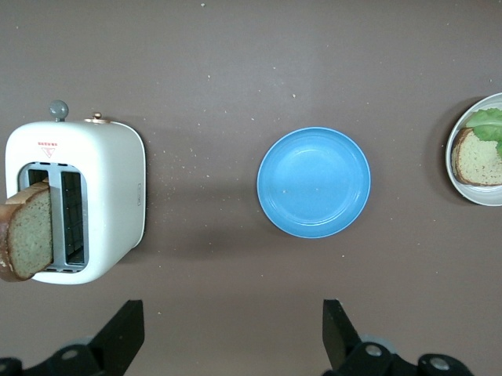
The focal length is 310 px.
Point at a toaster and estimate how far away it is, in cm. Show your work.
Position in the image: (91, 160)
Edges: (75, 121), (75, 283)
Size in pixels = 283 − 121 = 162 px
True size ≈ 21.9 cm
Distance = focal length × true size / size in pixels = 310 × 21.9 / 162 = 41.9 cm
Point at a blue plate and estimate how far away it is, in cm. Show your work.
Position in the image: (314, 179)
Edges: (257, 182), (369, 182)
Size in pixels = 369 − 257 = 112 px
True size ≈ 19.8 cm
Distance = focal length × true size / size in pixels = 310 × 19.8 / 112 = 54.8 cm
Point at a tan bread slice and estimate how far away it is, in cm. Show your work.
Position in the image: (25, 215)
Edges: (26, 189), (26, 279)
Size in pixels = 279 − 189 = 90 px
True size ≈ 10.8 cm
Distance = focal length × true size / size in pixels = 310 × 10.8 / 90 = 37.2 cm
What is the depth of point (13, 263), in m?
0.339
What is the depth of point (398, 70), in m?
0.519
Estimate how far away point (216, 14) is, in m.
0.496
